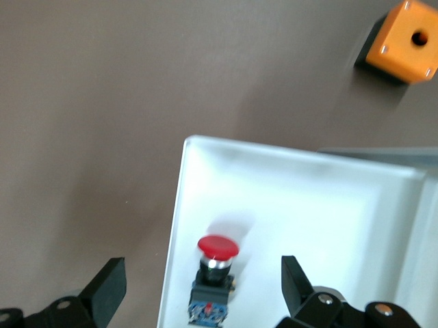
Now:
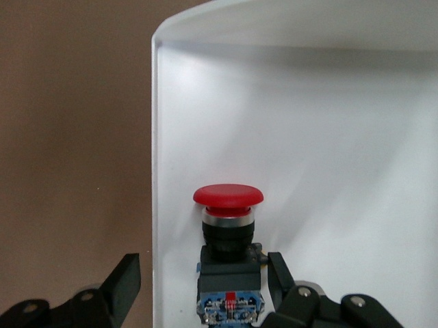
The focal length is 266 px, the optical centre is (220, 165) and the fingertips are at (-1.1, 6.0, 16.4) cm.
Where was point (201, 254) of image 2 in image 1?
[196, 277]
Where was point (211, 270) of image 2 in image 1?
[200, 288]
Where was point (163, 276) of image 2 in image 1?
[170, 284]
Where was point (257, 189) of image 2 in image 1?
[236, 247]
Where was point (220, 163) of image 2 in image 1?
[216, 226]
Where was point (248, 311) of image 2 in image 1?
[218, 315]
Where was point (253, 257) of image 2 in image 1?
[227, 284]
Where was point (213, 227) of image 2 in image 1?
[206, 264]
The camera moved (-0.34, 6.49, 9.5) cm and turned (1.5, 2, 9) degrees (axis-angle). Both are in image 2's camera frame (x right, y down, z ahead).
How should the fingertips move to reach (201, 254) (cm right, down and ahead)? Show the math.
In image 1: (196, 277)
Lens distortion: small
Corrected for the turn = (196, 277) rotated by (-1.5, -2, -9) degrees = (205, 289)
Disparity in y = 289 - 254 = 35 px
Pixels from centre = 289 - 165 = 124 px
Depth = (focal length × move down - pixels from centre × move ahead) / disparity = (266 × 6.49 - 124 × 9.5) / 35 = (1726.34 - 1178) / 35 = 548.34 / 35 = 15.7 cm
Right of the camera = (x - centre x) × depth / focal length = (201 - 220) × 15.7 / 266 = -1.1 cm
Down from the camera = (y - centre y) × depth / focal length = (254 - 165) × 15.7 / 266 = 5.3 cm
From the fingertips = (right, down, depth) - fingertips = (-1.1, 5.3, 15.7) - (-1.1, 6.0, 16.4) = (0.0, -0.7, -0.7) cm
Between the fingers? yes
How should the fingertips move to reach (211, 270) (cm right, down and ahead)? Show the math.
In image 1: (200, 288)
Lens distortion: small, but the shift is too small to rely on once the turn is undone
Depth ≈ 14.6 cm
Right of the camera = (x - centre x) × depth / focal length = (211 - 220) × 14.6 / 266 = -0.5 cm
Down from the camera = (y - centre y) × depth / focal length = (270 - 165) × 14.6 / 266 = 5.8 cm
From the fingertips = (right, down, depth) - fingertips = (-0.5, 5.8, 14.6) - (-1.1, 6.0, 16.4) = (0.6, -0.2, -1.8) cm
Between the fingers? yes
